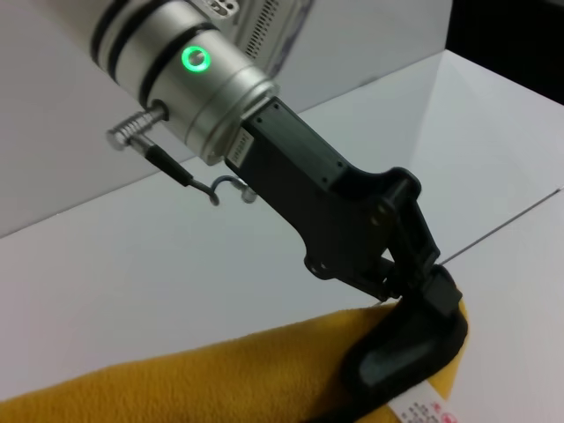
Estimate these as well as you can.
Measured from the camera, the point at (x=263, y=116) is 29.1 centimetres away.
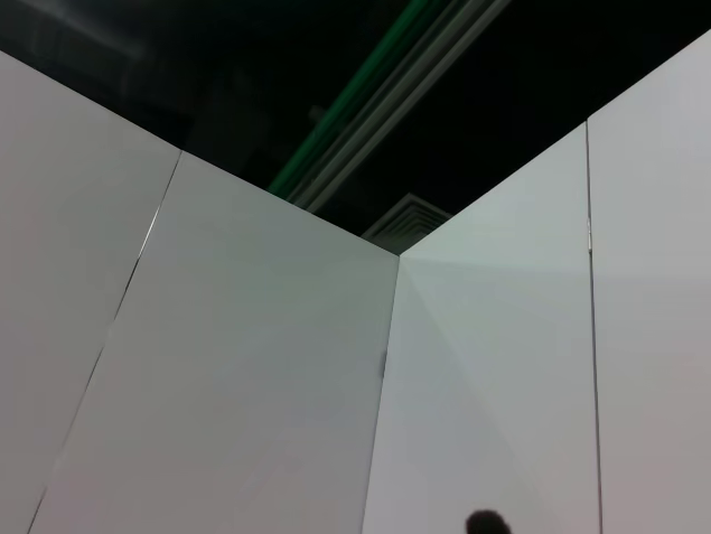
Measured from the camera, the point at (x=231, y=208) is 89.5 centimetres away.
